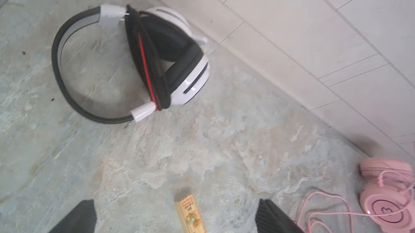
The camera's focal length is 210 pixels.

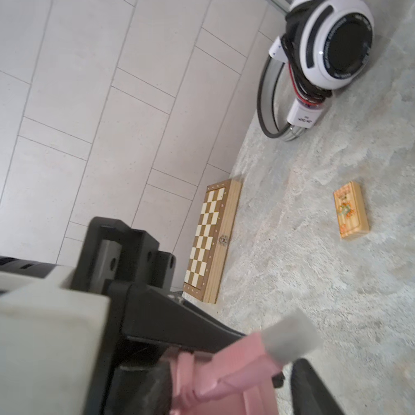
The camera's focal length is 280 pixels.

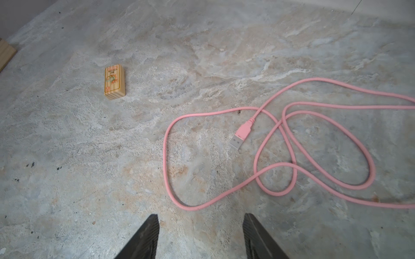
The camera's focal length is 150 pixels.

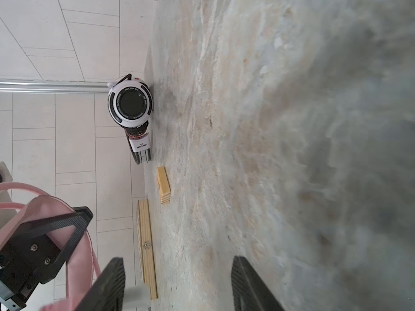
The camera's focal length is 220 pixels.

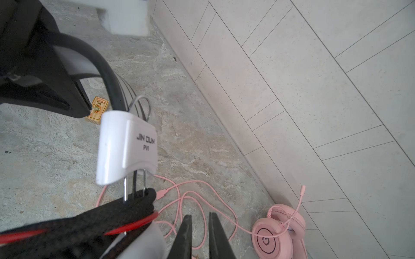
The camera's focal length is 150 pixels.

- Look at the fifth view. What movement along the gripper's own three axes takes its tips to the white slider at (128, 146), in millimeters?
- 37 millimeters to the left, 50 millimeters up, 6 millimeters forward
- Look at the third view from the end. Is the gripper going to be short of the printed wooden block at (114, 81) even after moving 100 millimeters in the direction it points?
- Yes
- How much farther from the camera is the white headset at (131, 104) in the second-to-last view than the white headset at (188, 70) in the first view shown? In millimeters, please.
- 179 millimeters
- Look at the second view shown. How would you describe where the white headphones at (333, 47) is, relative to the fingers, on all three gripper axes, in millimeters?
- 130 millimeters to the right, 106 millimeters up, 325 millimeters forward
